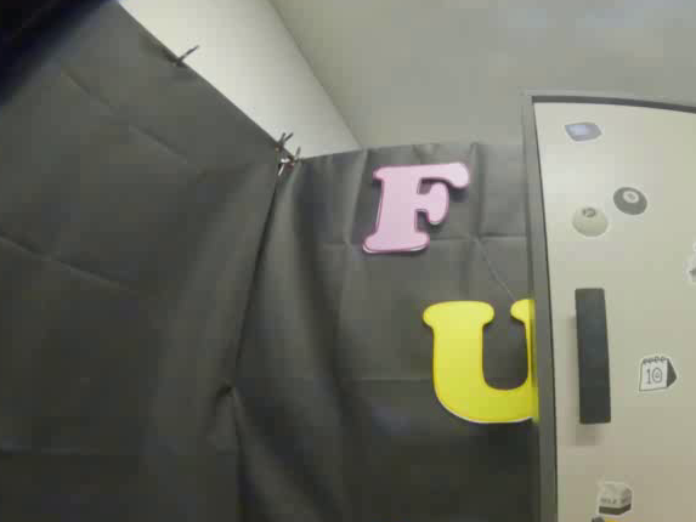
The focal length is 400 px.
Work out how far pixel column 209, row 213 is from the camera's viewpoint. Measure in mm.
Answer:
Depth: 1049 mm.
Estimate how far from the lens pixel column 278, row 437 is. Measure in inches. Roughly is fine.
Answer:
The camera is 36 in from pixel column 278, row 437.
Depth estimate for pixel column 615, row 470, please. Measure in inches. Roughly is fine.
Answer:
10 in, roughly.
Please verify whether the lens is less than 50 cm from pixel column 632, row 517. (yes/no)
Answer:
yes
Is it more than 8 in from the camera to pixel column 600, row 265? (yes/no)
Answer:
yes
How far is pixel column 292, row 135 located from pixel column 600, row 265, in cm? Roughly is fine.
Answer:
The distance is about 134 cm.
